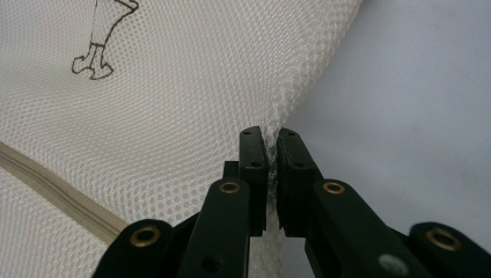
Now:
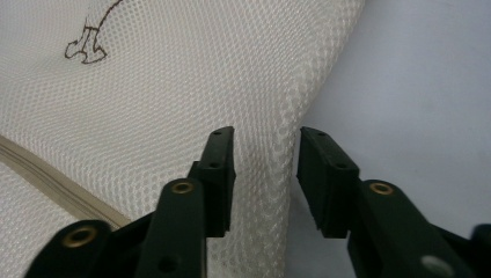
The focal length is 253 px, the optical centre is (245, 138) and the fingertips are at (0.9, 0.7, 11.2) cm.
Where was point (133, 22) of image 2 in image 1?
[137, 37]
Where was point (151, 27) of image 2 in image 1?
[153, 41]
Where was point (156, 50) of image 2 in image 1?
[160, 63]
